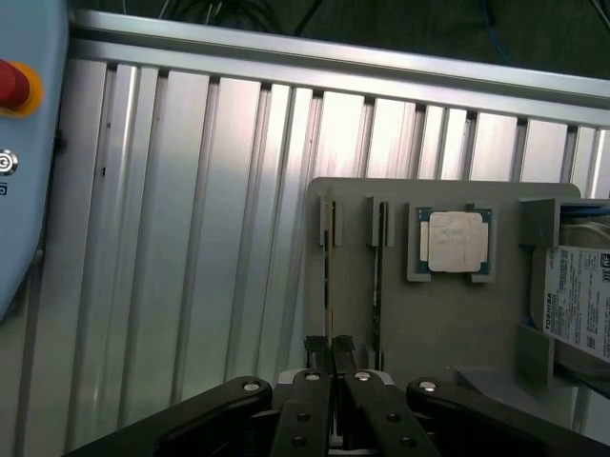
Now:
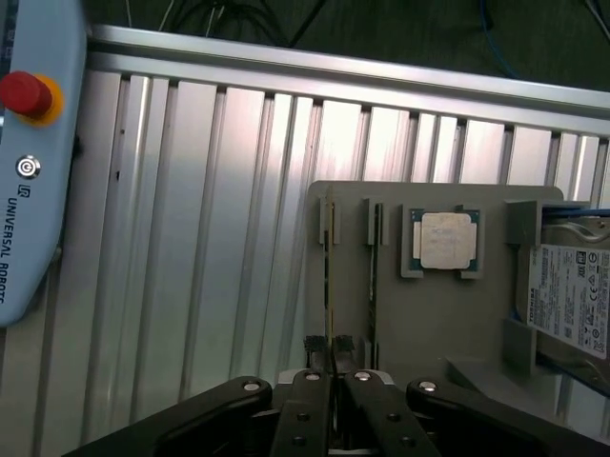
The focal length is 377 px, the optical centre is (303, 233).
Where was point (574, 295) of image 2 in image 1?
[598, 302]
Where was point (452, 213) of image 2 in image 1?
[462, 212]
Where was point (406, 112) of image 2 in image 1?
[412, 104]
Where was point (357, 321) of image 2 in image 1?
[360, 328]
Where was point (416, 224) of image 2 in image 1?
[424, 224]
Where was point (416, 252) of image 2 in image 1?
[424, 254]
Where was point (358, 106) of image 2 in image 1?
[361, 97]
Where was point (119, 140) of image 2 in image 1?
[105, 134]
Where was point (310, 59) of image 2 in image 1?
[309, 47]
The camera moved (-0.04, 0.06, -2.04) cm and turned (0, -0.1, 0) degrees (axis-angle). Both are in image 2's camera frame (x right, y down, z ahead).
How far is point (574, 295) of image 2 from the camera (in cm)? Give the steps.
Match in image 1: (598, 302)
Lens distortion: small
With the camera's turn undone = (598, 302) rotated by (0, 0.1, 0) degrees = (599, 302)
Shift in x = 599 - 574 = 25 px
Pixels from centre = 599 - 303 = 296 px
Depth = (focal length × move right - pixels from centre × move ahead) / shift = (377 × (-0.04) - 296 × (-2.04)) / 25 = (-15.08 - (-603.84)) / 25 = 588.76 / 25 = 23.6 cm
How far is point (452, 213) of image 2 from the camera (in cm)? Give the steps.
Match in image 1: (462, 212)
Lens distortion: small
With the camera's turn undone = (462, 212) rotated by (0, 0.1, 0) degrees = (463, 212)
Shift in x = 463 - 452 = 11 px
Pixels from centre = 463 - 303 = 160 px
Depth = (focal length × move right - pixels from centre × move ahead) / shift = (377 × (-0.04) - 160 × (-2.04)) / 11 = (-15.08 - (-326.4)) / 11 = 311.32 / 11 = 28.3 cm
